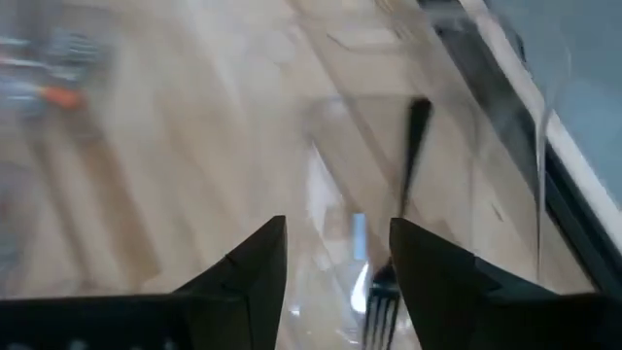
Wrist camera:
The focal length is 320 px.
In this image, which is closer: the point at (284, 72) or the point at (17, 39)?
point at (284, 72)
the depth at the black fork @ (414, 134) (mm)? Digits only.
258
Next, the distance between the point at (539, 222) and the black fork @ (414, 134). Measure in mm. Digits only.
114
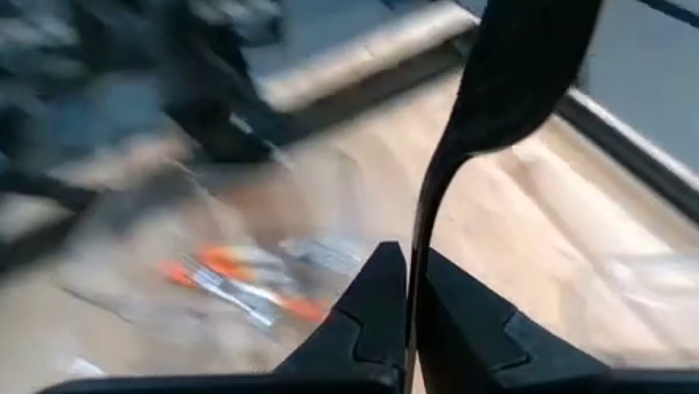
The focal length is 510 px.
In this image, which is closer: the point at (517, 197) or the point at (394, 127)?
point at (517, 197)
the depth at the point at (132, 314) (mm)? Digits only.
559
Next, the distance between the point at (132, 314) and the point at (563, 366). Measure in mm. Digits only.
570
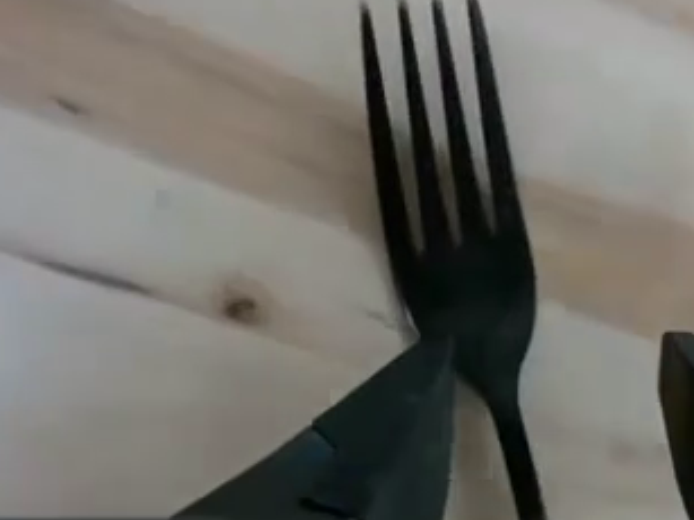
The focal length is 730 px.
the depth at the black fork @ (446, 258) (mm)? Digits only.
125
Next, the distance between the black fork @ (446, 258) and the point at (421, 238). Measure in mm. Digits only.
6
